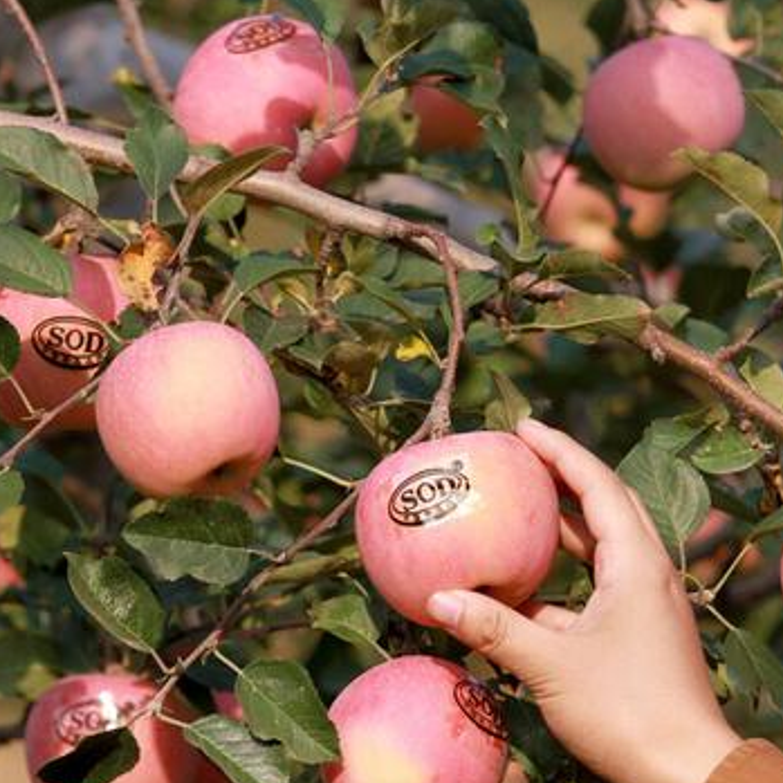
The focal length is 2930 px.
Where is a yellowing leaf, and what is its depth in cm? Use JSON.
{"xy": [144, 268], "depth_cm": 127.1}
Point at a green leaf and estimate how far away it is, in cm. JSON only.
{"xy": [194, 539], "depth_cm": 126.3}
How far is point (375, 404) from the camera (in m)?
1.30
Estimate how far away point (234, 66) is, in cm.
141.9
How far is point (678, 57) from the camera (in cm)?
157.3
